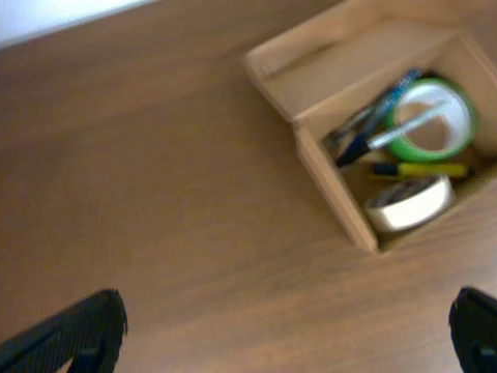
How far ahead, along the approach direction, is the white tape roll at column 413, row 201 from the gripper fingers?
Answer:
20.9 cm.
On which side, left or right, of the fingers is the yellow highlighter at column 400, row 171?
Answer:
Right.
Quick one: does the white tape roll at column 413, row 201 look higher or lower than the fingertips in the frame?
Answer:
Higher.
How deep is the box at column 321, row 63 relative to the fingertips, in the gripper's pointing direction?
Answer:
35.2 cm.
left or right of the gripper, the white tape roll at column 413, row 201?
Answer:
Right.
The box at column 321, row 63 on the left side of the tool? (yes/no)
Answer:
No.
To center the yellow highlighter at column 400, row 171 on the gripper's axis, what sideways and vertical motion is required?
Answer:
Right by 12.3 cm / down by 8.3 cm.
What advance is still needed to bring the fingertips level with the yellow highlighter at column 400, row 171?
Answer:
28.8 cm.
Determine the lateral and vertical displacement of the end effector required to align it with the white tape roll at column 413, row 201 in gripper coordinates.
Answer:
Right by 11.3 cm / down by 8.0 cm.
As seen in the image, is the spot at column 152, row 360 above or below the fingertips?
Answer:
Below.
